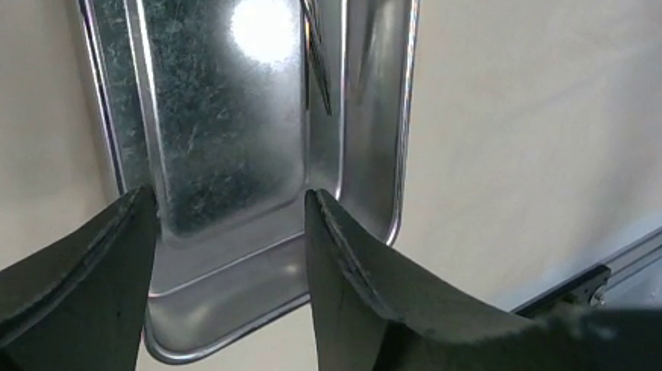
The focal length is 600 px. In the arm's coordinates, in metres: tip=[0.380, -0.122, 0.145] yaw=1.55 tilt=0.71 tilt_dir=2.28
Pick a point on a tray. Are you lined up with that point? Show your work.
Tray: pixel (193, 55)
Where the gripper would land, going straight down: (107, 88)
Error right in the picture ≈ 0.054 m
Error up in the picture ≈ -0.006 m (measured in the arm's xy plane; from this camera angle, the point appears above the landing spot)
Picture right, in the arm's axes = (cos(yaw), sin(yaw)) = (cos(1.55), sin(1.55)) = (0.021, 1.000)
Picture up, in the arm's axes = (-sin(yaw), cos(yaw)) = (-1.000, 0.021)
Move = error right · picture right + error up · picture up = 0.054 · (0.021, 1.000) + (-0.006) · (-1.000, 0.021) = (0.007, 0.054) m
Goal = tip + move = (0.380, -0.122) + (0.007, 0.054) = (0.387, -0.068) m
Length of the move = √(0.007² + 0.054²) = 0.054 m
Lined up (within 0.02 m)? 0.054 ≥ 0.02, so no
